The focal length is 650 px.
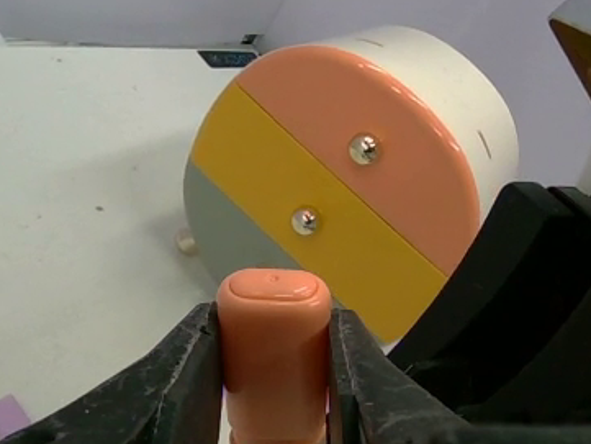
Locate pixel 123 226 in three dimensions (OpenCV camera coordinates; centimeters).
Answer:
(-15.1, 0.5, 56.8)

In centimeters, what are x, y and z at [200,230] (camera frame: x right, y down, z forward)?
(-8.0, 0.7, 54.5)

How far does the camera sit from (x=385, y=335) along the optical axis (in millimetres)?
492

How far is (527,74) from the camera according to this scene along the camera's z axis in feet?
2.498

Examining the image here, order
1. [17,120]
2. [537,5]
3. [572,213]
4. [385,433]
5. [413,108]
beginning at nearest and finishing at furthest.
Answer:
[385,433] → [572,213] → [413,108] → [17,120] → [537,5]

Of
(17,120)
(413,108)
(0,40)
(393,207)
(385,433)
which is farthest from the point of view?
(0,40)

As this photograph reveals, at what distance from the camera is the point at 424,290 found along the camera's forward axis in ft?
1.514

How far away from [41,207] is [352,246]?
26.2 cm

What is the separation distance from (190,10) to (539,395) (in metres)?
0.788

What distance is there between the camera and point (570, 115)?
74.2cm

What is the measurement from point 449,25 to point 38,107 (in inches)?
19.52

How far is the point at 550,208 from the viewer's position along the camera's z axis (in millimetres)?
161

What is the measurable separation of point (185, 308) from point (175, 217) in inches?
4.20

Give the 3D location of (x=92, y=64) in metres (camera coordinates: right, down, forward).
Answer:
(-0.220, -0.171, 0.706)

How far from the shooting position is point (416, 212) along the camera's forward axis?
445mm

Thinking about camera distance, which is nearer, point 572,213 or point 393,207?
point 572,213

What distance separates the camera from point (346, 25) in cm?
89.7

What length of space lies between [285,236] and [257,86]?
0.115 meters

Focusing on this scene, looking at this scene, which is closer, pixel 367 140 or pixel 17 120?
pixel 367 140

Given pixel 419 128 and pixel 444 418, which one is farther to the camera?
pixel 419 128

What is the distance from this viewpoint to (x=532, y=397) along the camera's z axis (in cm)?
14.8

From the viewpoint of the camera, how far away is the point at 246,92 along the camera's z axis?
0.476 m

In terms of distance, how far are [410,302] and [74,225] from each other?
28.4 centimetres
